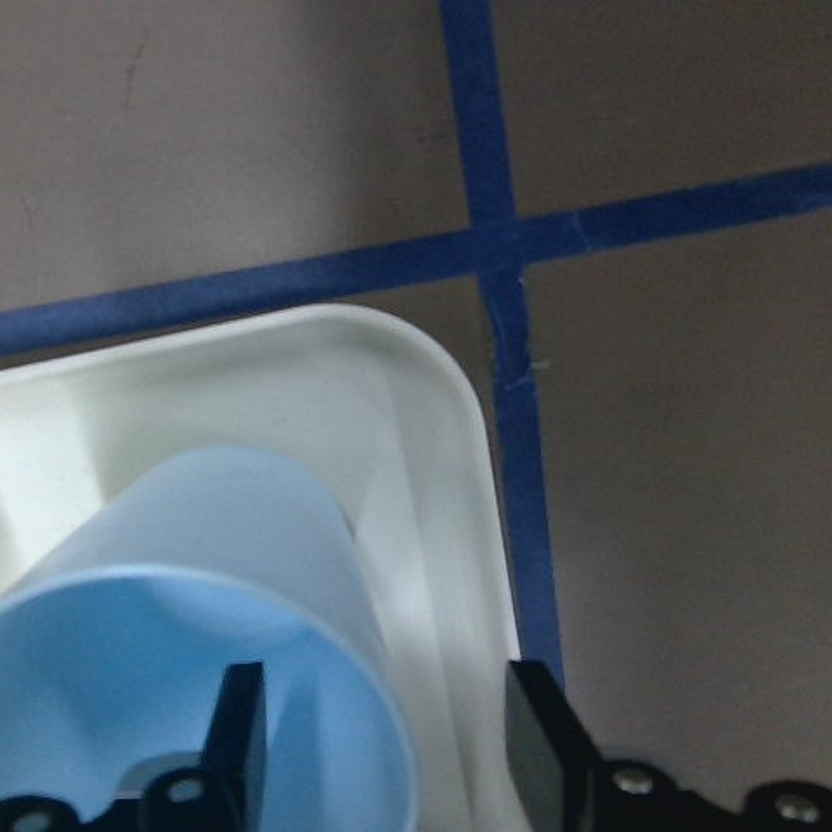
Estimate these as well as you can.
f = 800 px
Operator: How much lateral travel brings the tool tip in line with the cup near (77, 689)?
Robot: 2.4 inches to the left.
